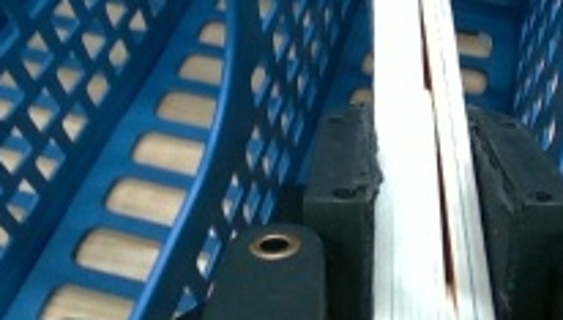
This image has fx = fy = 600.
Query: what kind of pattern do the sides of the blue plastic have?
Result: they have a lattice of diamond-like holes.
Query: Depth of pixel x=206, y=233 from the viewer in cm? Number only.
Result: 14.8
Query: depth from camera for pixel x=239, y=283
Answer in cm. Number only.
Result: 6.8
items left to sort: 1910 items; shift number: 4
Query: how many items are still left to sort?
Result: there are 1910 items left to sort.
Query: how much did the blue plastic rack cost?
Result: can't tell from the photo
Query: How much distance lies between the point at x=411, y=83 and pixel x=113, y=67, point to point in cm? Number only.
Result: 18.5
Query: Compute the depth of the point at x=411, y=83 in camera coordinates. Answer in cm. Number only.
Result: 11.3
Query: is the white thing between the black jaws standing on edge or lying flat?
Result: it's standing on edge.
